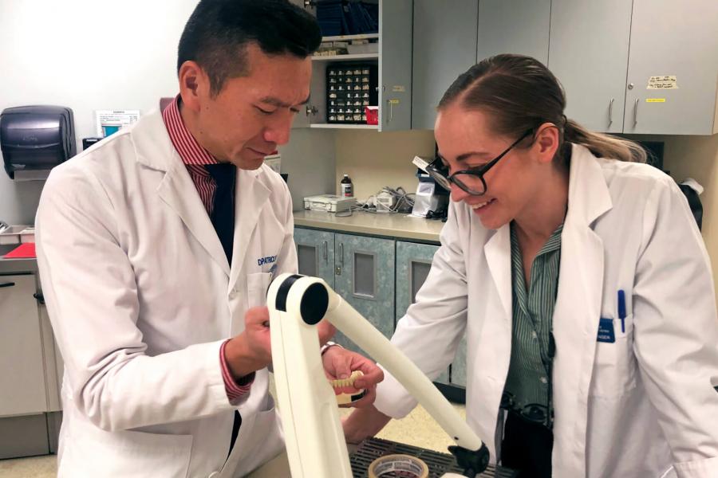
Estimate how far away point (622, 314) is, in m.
1.24
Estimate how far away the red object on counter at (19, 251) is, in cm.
275.6
